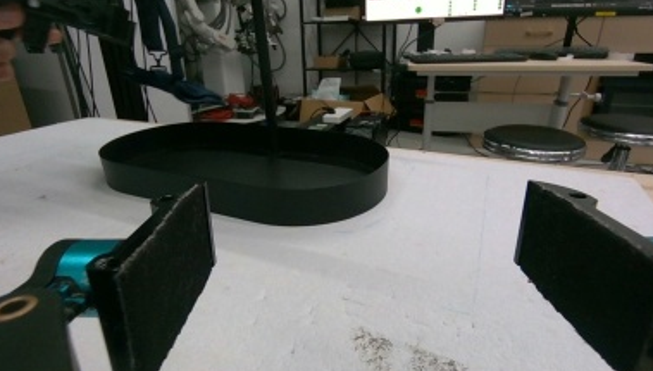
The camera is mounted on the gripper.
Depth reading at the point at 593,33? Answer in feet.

6.4 ft.

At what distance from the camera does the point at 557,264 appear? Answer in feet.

0.3 ft.

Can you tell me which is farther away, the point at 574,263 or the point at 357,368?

The point at 357,368.

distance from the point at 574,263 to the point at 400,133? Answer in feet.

9.4 ft.

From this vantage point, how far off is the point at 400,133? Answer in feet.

9.4 ft.

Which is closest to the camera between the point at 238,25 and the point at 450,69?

The point at 450,69.

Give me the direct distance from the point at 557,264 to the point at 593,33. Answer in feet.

8.0 ft.

